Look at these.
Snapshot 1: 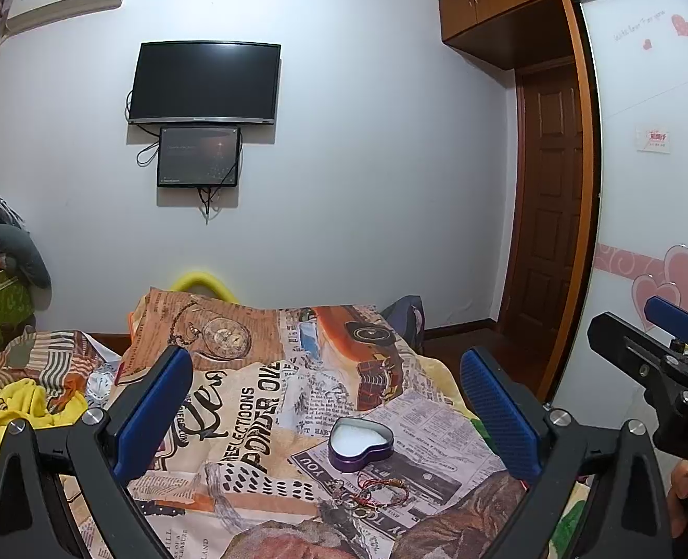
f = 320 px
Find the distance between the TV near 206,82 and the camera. Depth: 1.194 metres.
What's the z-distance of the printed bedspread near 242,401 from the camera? It's about 0.520 metres away.
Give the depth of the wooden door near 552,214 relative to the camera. 1.758 metres from the camera.
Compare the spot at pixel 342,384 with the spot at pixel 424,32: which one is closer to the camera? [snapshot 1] It looks like the spot at pixel 342,384 is nearer.
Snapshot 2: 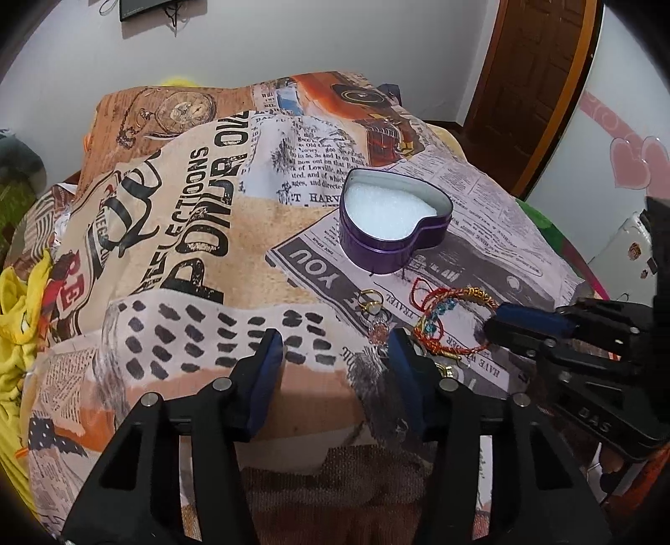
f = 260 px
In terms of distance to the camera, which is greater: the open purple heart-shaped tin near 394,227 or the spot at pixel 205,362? the open purple heart-shaped tin near 394,227
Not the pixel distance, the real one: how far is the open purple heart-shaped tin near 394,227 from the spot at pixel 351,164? approx 0.127 metres
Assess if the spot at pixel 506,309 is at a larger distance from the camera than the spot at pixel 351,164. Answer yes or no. no
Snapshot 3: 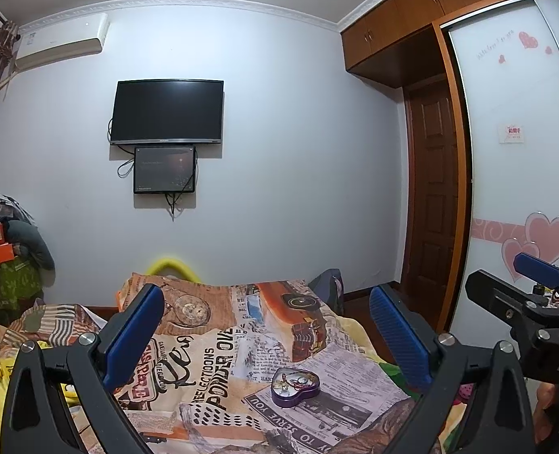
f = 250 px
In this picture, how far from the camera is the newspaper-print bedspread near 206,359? I'd estimate 0.507 metres.
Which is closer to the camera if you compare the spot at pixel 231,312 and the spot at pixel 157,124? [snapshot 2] The spot at pixel 231,312, I think.
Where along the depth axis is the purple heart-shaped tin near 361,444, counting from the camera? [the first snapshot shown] About 0.445 metres from the camera.
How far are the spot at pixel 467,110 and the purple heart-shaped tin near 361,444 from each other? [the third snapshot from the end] Approximately 2.119 metres.
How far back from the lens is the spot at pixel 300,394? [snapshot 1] Around 0.544 metres.
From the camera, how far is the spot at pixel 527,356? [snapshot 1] 1.908 metres, roughly.
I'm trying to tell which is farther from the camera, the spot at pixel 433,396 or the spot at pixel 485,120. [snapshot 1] The spot at pixel 485,120, I'd say.
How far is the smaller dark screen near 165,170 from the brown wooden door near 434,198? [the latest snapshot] I'd say 2.109 metres.
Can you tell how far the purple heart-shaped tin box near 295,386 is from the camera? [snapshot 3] The purple heart-shaped tin box near 295,386 sits about 0.429 metres away.
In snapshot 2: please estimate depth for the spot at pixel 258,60 0.912 metres from the camera.
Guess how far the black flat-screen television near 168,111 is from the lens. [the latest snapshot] Roughly 1.316 metres.
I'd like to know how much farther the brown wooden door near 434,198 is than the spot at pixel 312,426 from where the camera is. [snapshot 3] Looks like 1.521 metres.
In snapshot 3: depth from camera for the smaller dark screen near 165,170 Looks like 1.365 metres.
